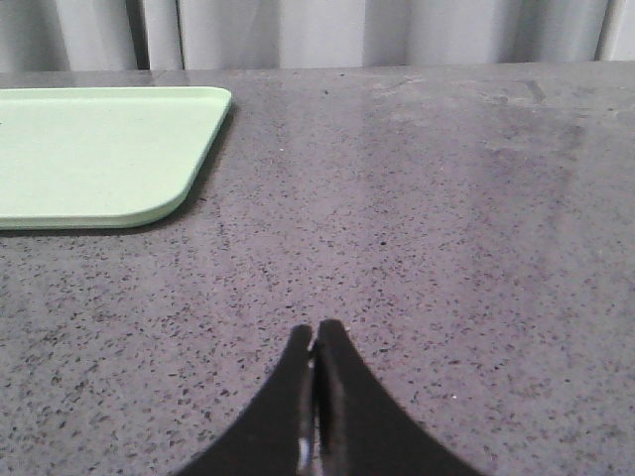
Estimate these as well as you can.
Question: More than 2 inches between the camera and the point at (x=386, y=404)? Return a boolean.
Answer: true

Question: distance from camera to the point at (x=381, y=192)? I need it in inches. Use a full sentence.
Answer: The distance between the lens and the point at (x=381, y=192) is 12.7 inches.

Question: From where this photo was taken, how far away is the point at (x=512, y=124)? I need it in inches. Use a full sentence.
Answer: Looking through the camera, the point at (x=512, y=124) is about 16.7 inches away.

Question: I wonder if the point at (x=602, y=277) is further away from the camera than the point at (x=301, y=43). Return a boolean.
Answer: false

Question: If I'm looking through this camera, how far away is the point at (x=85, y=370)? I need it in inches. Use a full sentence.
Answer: In this image, the depth of the point at (x=85, y=370) is roughly 7.8 inches.

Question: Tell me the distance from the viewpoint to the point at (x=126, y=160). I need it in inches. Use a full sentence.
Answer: From the lens, the point at (x=126, y=160) is about 14.5 inches away.

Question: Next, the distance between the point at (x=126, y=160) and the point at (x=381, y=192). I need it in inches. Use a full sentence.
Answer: The distance from the point at (x=126, y=160) to the point at (x=381, y=192) is 7.6 inches.

